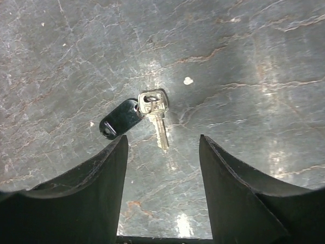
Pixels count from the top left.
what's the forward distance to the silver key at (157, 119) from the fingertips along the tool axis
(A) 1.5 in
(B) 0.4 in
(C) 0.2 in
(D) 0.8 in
A
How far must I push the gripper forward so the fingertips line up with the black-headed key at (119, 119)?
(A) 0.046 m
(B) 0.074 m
A
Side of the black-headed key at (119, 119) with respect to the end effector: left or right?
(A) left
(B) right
A
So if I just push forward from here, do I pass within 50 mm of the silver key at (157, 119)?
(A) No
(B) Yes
B
